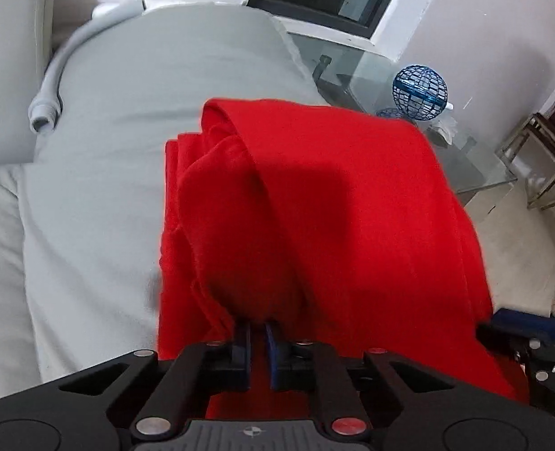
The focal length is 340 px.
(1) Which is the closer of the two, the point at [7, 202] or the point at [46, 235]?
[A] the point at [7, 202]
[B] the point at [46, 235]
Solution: B
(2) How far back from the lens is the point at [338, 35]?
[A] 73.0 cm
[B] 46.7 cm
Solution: A
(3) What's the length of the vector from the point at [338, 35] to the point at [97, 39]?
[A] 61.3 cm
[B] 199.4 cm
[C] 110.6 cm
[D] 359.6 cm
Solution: A
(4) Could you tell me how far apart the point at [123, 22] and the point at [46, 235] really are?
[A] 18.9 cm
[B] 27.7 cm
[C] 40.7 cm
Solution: B
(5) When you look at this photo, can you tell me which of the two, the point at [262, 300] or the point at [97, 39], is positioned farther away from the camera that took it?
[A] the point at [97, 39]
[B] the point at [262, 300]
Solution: A
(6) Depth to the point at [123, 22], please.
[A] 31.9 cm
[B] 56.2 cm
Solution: A
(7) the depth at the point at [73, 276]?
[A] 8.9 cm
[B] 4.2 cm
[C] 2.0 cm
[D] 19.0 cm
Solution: D
